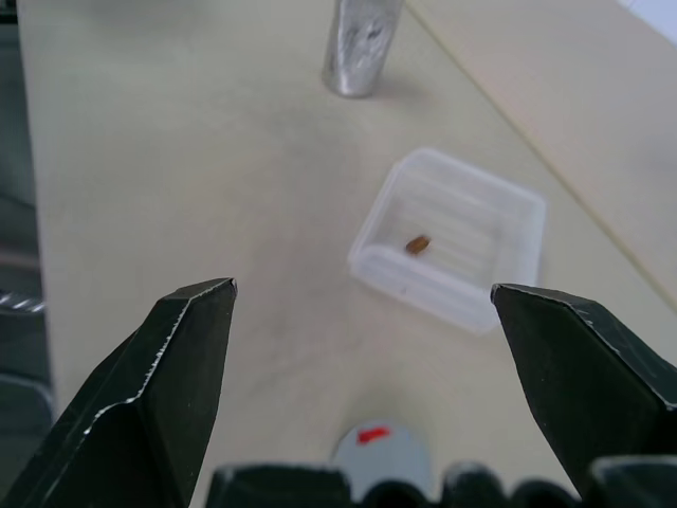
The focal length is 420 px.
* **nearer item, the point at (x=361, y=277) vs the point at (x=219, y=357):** point at (x=219, y=357)
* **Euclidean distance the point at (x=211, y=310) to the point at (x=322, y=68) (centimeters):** 37.2
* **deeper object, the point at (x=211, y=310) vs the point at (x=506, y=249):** point at (x=506, y=249)
